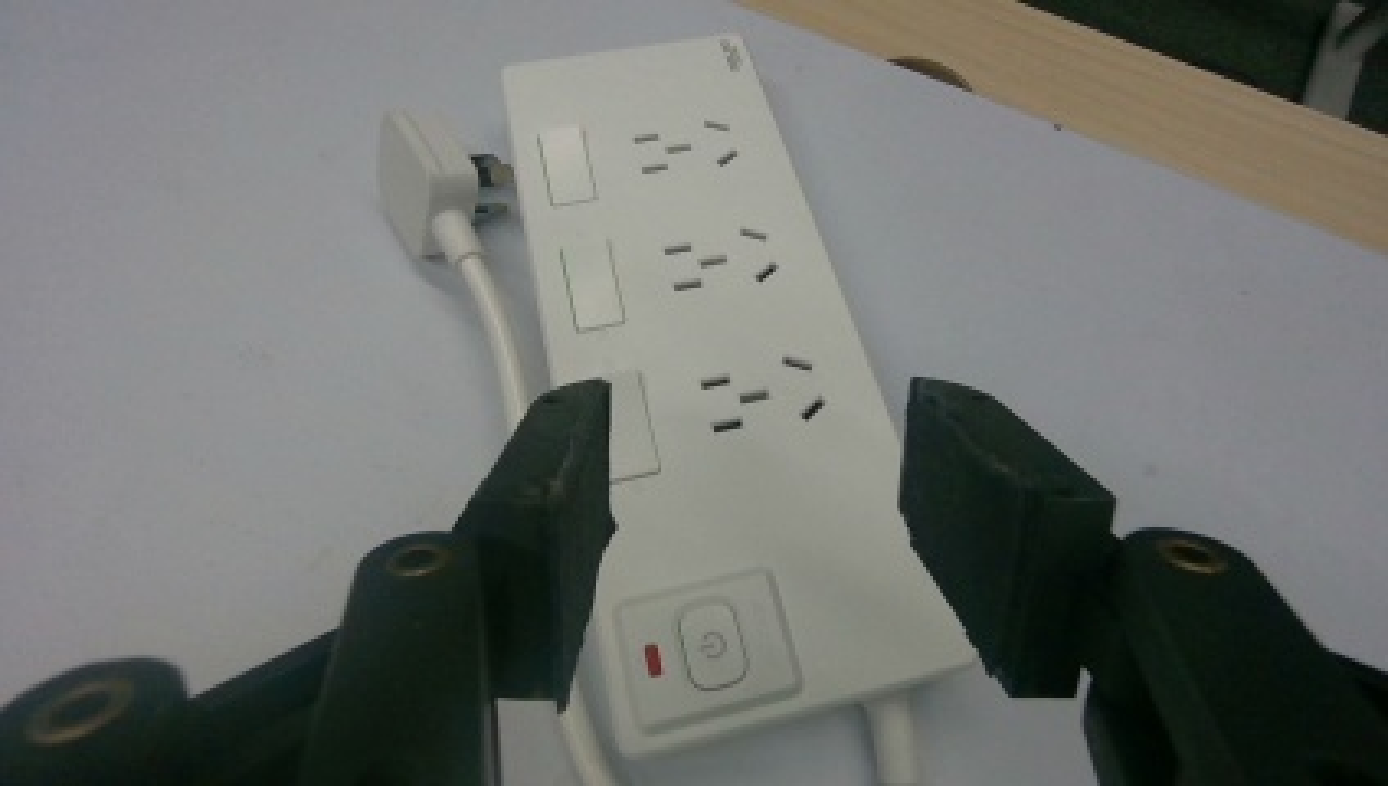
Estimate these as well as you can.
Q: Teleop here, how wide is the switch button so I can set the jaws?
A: 1.3 cm.
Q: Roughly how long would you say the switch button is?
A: 1.8 cm.
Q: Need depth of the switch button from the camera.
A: 16.0 cm.
